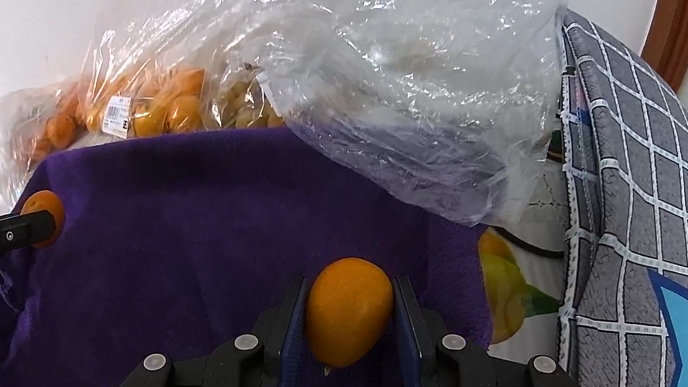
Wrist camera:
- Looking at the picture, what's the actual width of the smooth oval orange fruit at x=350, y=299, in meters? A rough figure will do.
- 0.03 m
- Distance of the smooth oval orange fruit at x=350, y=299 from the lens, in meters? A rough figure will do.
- 0.10 m
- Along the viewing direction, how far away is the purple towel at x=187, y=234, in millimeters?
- 159 mm
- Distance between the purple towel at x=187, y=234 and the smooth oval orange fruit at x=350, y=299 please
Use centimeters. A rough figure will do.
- 11 cm
